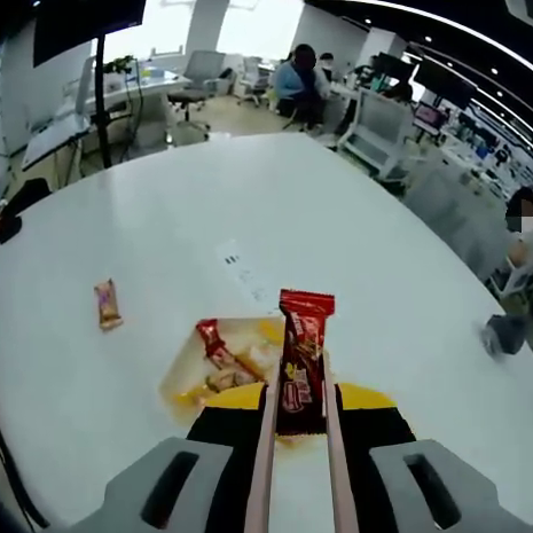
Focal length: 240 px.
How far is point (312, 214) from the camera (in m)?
0.557
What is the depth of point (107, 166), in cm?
66.8
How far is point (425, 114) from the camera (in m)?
1.844
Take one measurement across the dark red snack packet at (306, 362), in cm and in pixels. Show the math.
Actual size ≈ 2.5 cm
Endpoints: (280, 362), (323, 363)
Size in the image = √((323 − 280)² + (363 − 362)²) = 43 px
